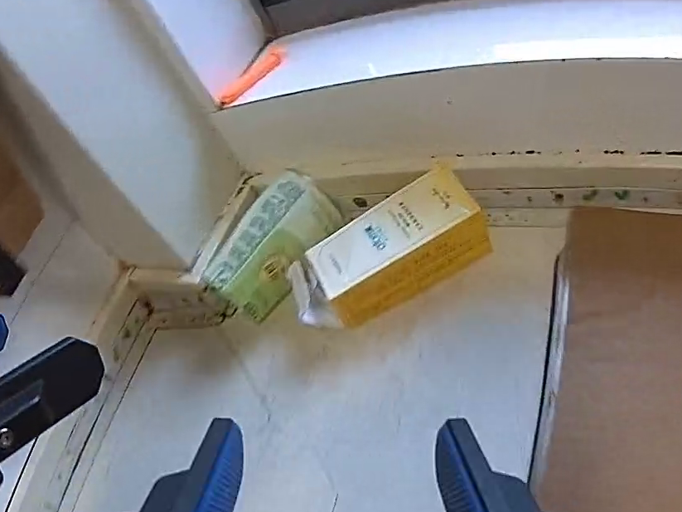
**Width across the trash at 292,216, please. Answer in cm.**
4.9 centimeters.

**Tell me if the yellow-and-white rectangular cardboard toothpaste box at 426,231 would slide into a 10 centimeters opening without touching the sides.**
Yes.

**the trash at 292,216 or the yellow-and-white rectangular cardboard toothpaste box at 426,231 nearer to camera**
The yellow-and-white rectangular cardboard toothpaste box.

